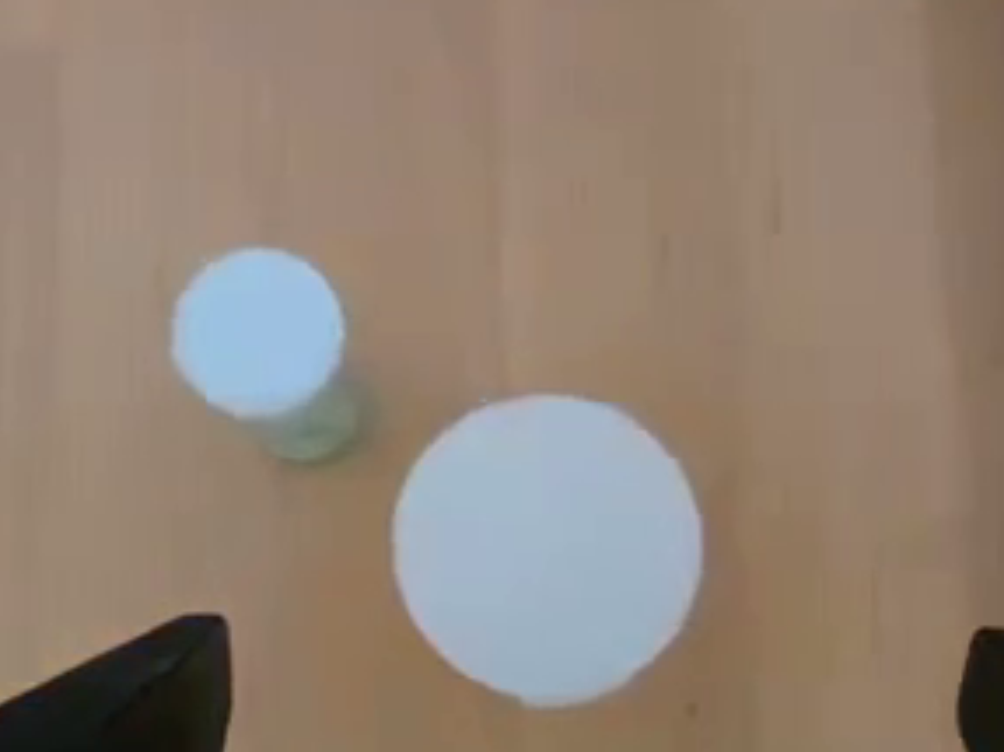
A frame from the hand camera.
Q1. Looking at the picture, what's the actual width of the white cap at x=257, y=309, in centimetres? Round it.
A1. About 3 centimetres.

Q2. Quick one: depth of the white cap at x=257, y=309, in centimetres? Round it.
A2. I'd estimate 18 centimetres.

